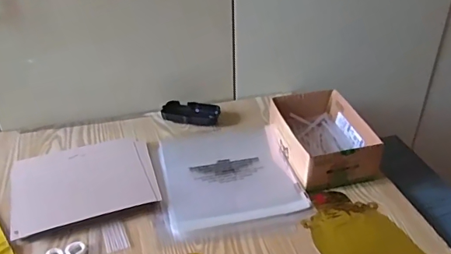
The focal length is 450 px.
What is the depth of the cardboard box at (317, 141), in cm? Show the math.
Endpoints: (280, 141), (382, 142)
Physical span ≈ 16.8 cm
Span in the image = √((382 - 280)² + (142 - 141)²) = 102 px
Distance from the camera = focal length · physical span / span in the image = 450 · 16.8 / 102 = 74.1 cm
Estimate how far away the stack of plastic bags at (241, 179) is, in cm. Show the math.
Endpoints: (168, 217), (303, 188)
Physical span ≈ 22.1 cm
Span in the image = √((303 - 168)² + (217 - 188)²) = 138 px
Distance from the camera = focal length · physical span / span in the image = 450 · 22.1 / 138 = 72.1 cm
